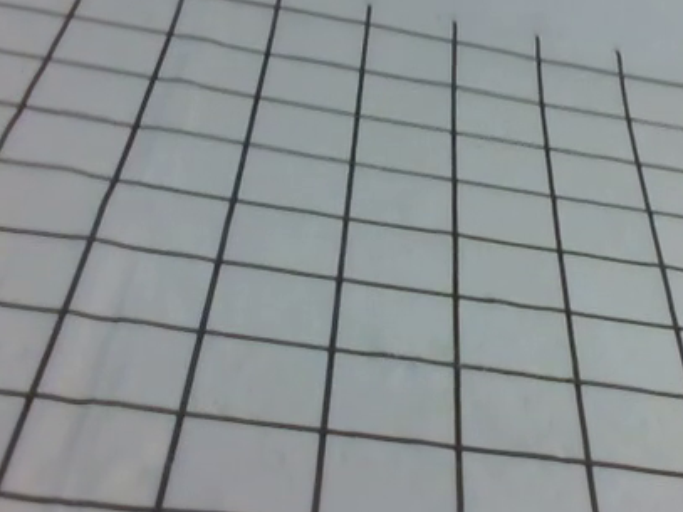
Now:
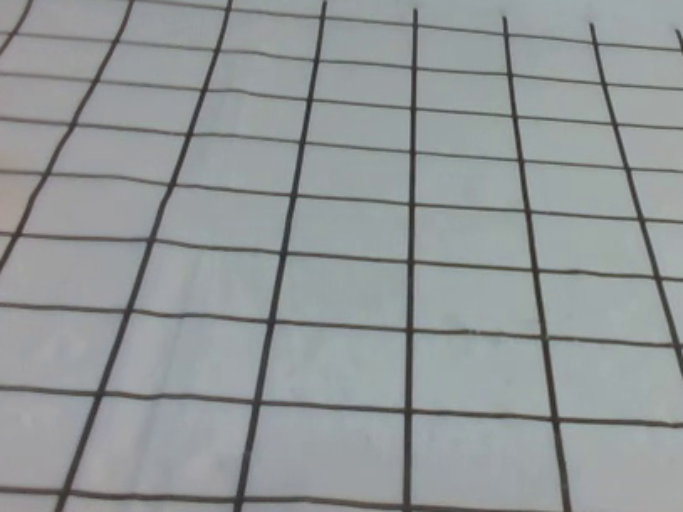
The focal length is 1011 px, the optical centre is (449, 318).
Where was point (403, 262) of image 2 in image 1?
[332, 279]
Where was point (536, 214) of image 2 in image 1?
[462, 237]
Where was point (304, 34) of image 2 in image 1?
[258, 24]
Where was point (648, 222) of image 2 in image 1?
[566, 254]
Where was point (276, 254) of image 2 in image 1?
[211, 261]
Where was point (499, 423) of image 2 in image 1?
[406, 449]
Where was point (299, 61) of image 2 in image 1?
[250, 53]
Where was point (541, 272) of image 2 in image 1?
[461, 299]
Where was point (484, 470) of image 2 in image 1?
[387, 495]
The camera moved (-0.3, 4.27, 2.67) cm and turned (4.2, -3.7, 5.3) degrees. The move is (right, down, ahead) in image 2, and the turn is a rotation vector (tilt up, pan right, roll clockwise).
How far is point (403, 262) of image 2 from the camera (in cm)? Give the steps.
In image 1: (332, 279)
Lens distortion: small
With the camera's turn undone = (332, 279) rotated by (-4.2, 3.7, -5.3) degrees = (398, 361)
Shift in y = 361 − 262 = 99 px
Pixels from centre = 361 − 318 = 43 px
Depth = (focal length × move down − pixels from centre × move ahead) ÷ shift = (1011 × 4.27 − 43 × 2.67) ÷ 99 = (4316.97 − 114.81) ÷ 99 = 4202.16 ÷ 99 = 42.4 cm
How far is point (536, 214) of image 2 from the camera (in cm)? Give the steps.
In image 1: (462, 237)
Lens distortion: small
With the camera's turn undone = (462, 237) rotated by (-4.2, 3.7, -5.3) degrees = (523, 307)
Shift in y = 307 − 214 = 93 px
Pixels from centre = 307 − 318 = -11 px
Depth = (focal length × move down − pixels from centre × move ahead) ÷ shift = (1011 × 4.27 − (-11) × 2.67) ÷ 93 = (4316.97 − (-29.37)) ÷ 93 = 4346.34 ÷ 93 = 46.7 cm
